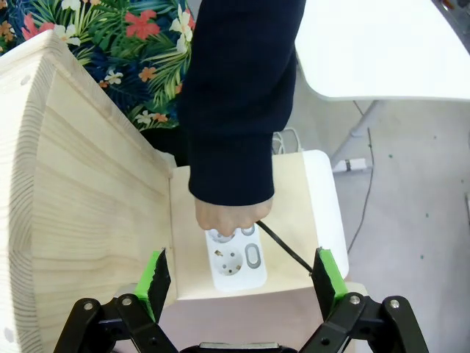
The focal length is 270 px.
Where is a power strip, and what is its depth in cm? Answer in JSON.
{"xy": [236, 258], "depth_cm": 32.5}
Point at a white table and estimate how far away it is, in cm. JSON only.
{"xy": [382, 44], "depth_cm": 53.4}
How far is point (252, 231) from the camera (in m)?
0.333
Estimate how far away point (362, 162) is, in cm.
135.8
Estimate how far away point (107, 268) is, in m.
0.187
